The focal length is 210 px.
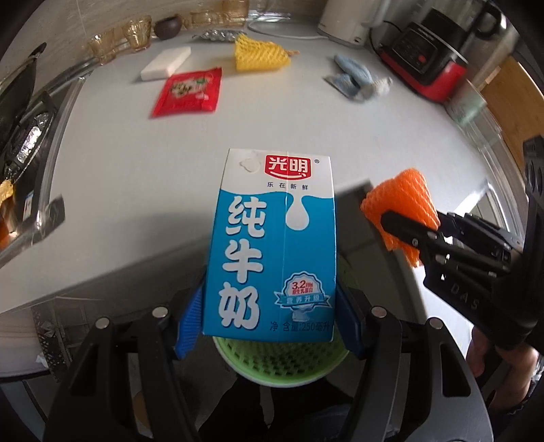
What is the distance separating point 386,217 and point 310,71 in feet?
1.041

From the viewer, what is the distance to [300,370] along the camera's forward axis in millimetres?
315

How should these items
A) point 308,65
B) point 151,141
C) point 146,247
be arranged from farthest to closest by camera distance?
point 308,65 → point 151,141 → point 146,247

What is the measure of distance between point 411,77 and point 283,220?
56.1 centimetres

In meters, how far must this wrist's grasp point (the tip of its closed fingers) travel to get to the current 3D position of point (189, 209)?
0.109

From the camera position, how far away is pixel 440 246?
0.093m

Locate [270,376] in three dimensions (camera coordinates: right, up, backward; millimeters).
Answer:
(5, -267, -289)

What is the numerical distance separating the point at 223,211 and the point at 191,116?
0.200 meters

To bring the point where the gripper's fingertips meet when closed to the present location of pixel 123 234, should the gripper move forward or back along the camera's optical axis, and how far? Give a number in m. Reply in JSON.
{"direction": "forward", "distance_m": 0.046}

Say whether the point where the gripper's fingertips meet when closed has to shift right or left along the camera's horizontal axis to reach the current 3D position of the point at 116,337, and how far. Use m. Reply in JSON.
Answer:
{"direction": "left", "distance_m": 0.060}

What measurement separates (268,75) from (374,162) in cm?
21.7

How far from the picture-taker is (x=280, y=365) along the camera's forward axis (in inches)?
13.52

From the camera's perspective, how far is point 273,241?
101mm

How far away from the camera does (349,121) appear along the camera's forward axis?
268mm

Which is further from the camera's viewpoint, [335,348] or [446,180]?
[335,348]

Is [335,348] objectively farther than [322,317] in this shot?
Yes

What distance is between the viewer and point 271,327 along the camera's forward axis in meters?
0.087

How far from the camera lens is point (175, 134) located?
22.3 centimetres

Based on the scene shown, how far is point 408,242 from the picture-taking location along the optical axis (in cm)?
12.3

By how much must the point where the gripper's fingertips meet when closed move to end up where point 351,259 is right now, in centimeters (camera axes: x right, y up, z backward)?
(14.9, -3.3, -21.8)

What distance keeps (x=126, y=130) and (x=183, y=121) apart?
3.37 inches

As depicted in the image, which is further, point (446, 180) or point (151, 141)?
point (446, 180)

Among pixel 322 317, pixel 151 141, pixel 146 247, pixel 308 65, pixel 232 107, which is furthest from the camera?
pixel 308 65

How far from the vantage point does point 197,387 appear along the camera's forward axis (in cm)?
77.2

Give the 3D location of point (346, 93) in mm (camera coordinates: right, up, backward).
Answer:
(133, 218, -292)

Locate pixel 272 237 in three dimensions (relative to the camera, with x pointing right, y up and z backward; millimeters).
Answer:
(2, -8, -101)

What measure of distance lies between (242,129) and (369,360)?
251 mm
